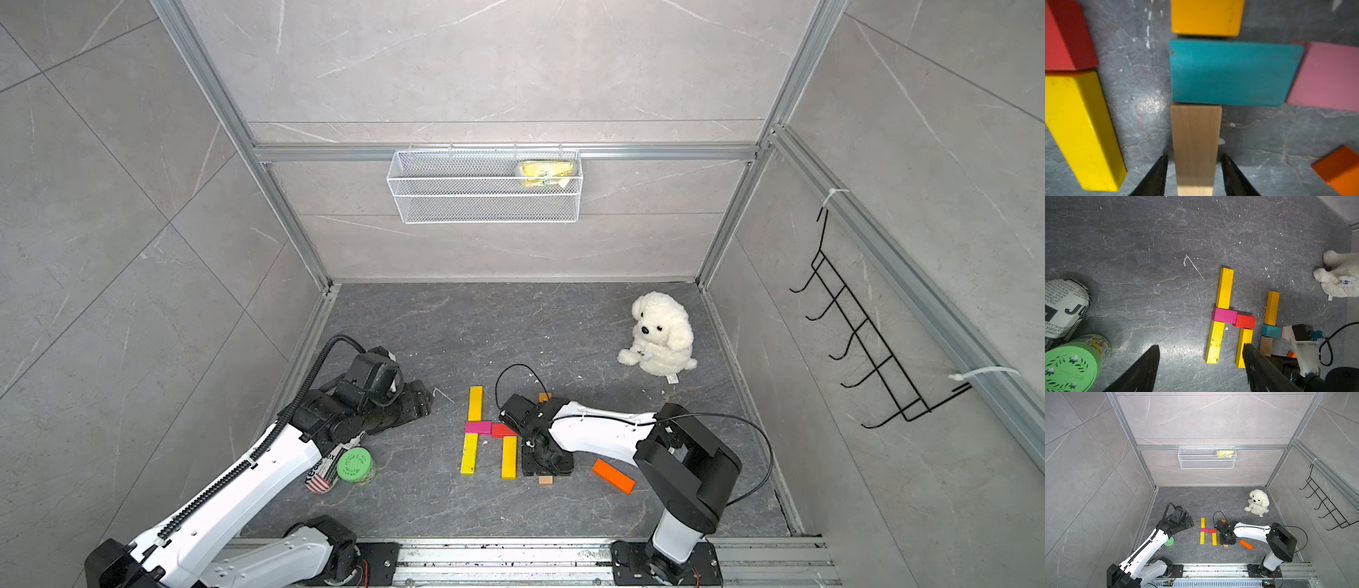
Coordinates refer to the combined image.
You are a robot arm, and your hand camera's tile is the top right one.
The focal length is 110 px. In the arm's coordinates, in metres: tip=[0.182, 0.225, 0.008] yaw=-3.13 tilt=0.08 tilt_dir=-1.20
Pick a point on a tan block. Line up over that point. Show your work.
Tan block: pixel (1195, 144)
Going straight down, the gripper lands at: (1198, 160)
Offset right in the image ≈ -0.003 m
Offset up in the image ≈ 0.029 m
Image right, in the arm's axes = (cos(yaw), sin(yaw)) = (cos(-3.13), sin(-3.13)) = (-1.000, -0.012)
Image up, in the arm's axes = (-sin(yaw), cos(yaw)) = (0.012, -1.000)
Move = offset right * image right + offset up * image up = -0.003 * (-1.000, -0.012) + 0.029 * (0.012, -1.000) = (0.003, -0.029) m
New position = tip + move = (0.182, 0.225) + (0.003, -0.029) = (0.185, 0.196) m
Length of the move = sqrt(0.003^2 + (-0.029)^2) = 0.029 m
Lined up before the move (within 0.02 m)? 0.029 >= 0.02, so no
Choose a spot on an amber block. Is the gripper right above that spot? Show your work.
Amber block: pixel (1206, 17)
Going straight down, the gripper lands at: (1198, 160)
Offset right in the image ≈ 0.002 m
Offset up in the image ≈ 0.095 m
Image right, in the arm's axes = (cos(yaw), sin(yaw)) = (cos(-3.13), sin(-3.13)) = (-1.000, -0.012)
Image up, in the arm's axes = (-sin(yaw), cos(yaw)) = (0.012, -1.000)
Move = offset right * image right + offset up * image up = 0.002 * (-1.000, -0.012) + 0.095 * (0.012, -1.000) = (-0.001, -0.095) m
New position = tip + move = (0.182, 0.225) + (-0.001, -0.095) = (0.181, 0.130) m
Length of the move = sqrt((-0.001)^2 + (-0.095)^2) = 0.095 m
Lined up (within 0.02 m)? 0.095 >= 0.02, so no
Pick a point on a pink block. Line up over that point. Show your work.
Pink block: pixel (1327, 76)
Going straight down, the gripper lands at: (1198, 160)
Offset right in the image ≈ 0.063 m
Offset up in the image ≈ 0.072 m
Image right, in the arm's axes = (cos(yaw), sin(yaw)) = (cos(-3.13), sin(-3.13)) = (-1.000, -0.012)
Image up, in the arm's axes = (-sin(yaw), cos(yaw)) = (0.012, -1.000)
Move = offset right * image right + offset up * image up = 0.063 * (-1.000, -0.012) + 0.072 * (0.012, -1.000) = (-0.062, -0.073) m
New position = tip + move = (0.182, 0.225) + (-0.062, -0.073) = (0.120, 0.152) m
Length of the move = sqrt((-0.062)^2 + (-0.073)^2) = 0.096 m
Lined up before the move (within 0.02 m)? 0.096 >= 0.02, so no
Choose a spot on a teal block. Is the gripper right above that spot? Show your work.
Teal block: pixel (1232, 73)
Going straight down, the gripper lands at: (1198, 160)
Offset right in the image ≈ 0.016 m
Offset up in the image ≈ 0.074 m
Image right, in the arm's axes = (cos(yaw), sin(yaw)) = (cos(-3.13), sin(-3.13)) = (-1.000, -0.012)
Image up, in the arm's axes = (-sin(yaw), cos(yaw)) = (0.012, -1.000)
Move = offset right * image right + offset up * image up = 0.016 * (-1.000, -0.012) + 0.074 * (0.012, -1.000) = (-0.015, -0.074) m
New position = tip + move = (0.182, 0.225) + (-0.015, -0.074) = (0.167, 0.151) m
Length of the move = sqrt((-0.015)^2 + (-0.074)^2) = 0.076 m
Lined up (within 0.02 m)? 0.076 >= 0.02, so no
